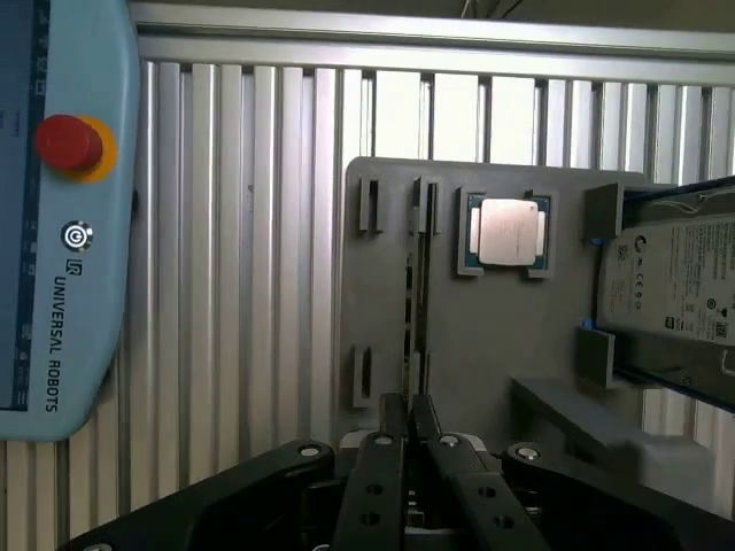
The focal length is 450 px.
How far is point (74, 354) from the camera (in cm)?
25.9
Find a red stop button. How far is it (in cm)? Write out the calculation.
Location: (67, 144)
Edge pixels: (69, 115), (69, 170)
Apparent size = 170 - 115 = 55 px
Physical size ≈ 2.9 cm
Distance from the camera = focal length · physical size / apparent size = 450 · 2.9 / 55 = 23.7 cm
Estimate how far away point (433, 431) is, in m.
0.120
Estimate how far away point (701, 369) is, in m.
0.217
